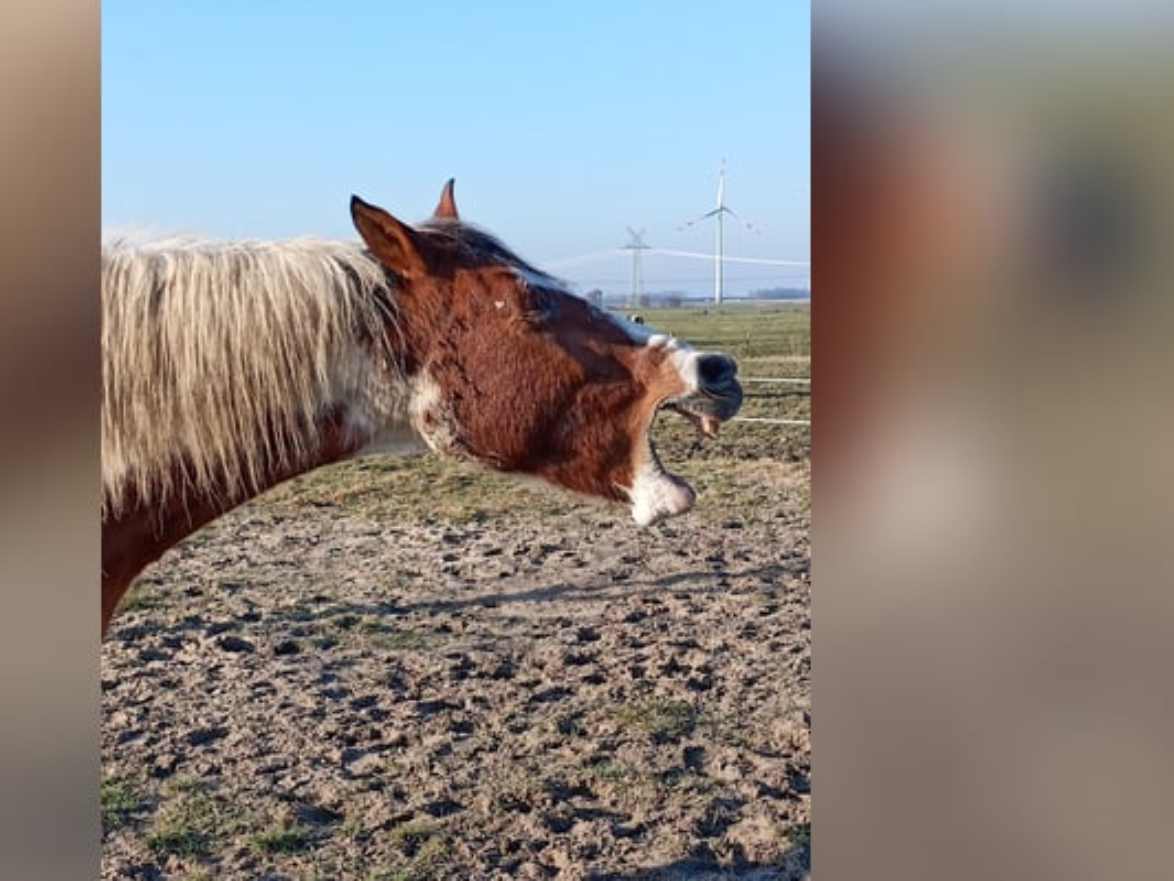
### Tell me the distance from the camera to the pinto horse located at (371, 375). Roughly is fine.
The pinto horse located at (371, 375) sits about 261 cm away.

